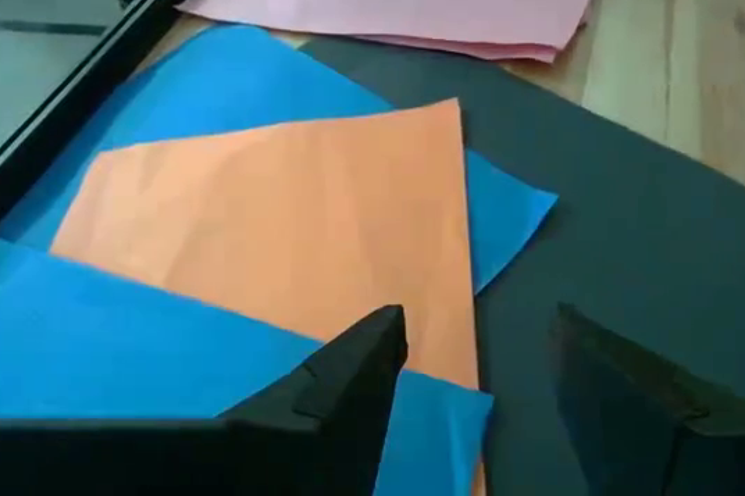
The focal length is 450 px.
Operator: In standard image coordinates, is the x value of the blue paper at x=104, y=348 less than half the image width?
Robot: yes
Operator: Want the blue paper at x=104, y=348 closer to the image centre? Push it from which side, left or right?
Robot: left
